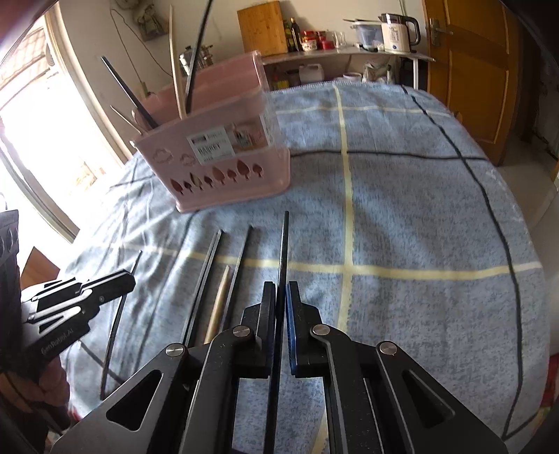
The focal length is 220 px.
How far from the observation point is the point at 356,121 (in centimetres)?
27.9

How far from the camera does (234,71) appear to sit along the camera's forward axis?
189 mm

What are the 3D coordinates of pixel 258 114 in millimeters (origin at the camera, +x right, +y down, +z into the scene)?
(-16, -100, 160)

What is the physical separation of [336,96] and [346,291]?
39.0 cm

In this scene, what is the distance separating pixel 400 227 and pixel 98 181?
13.636 ft

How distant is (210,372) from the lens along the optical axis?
5.6cm

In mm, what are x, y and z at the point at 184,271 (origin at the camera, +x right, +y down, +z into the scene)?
(-90, 36, 191)

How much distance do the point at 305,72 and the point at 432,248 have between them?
4.743ft

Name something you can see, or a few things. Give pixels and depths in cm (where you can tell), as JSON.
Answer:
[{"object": "black chopstick", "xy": [284, 241]}, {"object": "pink utensil basket", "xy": [223, 164], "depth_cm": 19.9}, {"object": "wooden door", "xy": [471, 70]}, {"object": "wooden board", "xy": [259, 28]}, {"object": "kettle", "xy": [398, 31]}]

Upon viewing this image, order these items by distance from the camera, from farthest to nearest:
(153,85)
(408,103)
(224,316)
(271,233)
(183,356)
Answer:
(153,85)
(408,103)
(271,233)
(224,316)
(183,356)

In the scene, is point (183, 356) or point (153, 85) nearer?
point (183, 356)

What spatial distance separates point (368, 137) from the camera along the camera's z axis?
247 millimetres

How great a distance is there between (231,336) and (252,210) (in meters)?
0.151

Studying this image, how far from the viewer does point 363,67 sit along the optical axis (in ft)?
3.432

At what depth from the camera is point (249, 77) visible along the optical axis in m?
0.162

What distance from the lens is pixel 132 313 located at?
0.582 feet

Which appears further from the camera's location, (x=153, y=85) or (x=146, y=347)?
(x=153, y=85)

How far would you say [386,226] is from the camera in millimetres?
165
